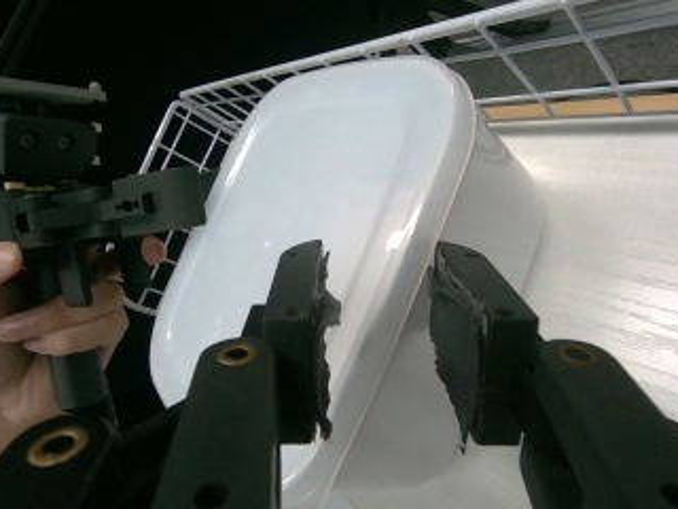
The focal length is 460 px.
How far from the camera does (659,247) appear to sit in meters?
0.29

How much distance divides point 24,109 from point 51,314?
11.3cm

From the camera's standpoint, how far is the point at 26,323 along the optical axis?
0.26 metres

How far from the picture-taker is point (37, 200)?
0.22 metres

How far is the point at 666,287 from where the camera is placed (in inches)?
11.02

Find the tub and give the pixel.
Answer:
[337, 181]

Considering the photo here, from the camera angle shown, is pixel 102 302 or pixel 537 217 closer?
pixel 102 302

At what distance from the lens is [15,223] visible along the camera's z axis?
0.728 feet

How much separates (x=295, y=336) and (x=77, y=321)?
0.24 metres

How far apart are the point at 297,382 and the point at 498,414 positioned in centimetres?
3.5

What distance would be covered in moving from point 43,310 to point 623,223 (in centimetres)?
36.8

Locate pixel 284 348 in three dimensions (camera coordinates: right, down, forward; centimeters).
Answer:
(-0.9, 1.6, 7.6)

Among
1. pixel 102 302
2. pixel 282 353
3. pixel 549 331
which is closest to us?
pixel 282 353

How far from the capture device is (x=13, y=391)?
28.1 cm

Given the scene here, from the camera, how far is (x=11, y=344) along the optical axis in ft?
0.88

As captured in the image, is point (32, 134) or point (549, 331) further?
point (549, 331)

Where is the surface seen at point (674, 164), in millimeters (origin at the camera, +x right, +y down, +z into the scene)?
(219, -59, 298)

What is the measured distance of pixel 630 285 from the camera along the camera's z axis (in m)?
0.29
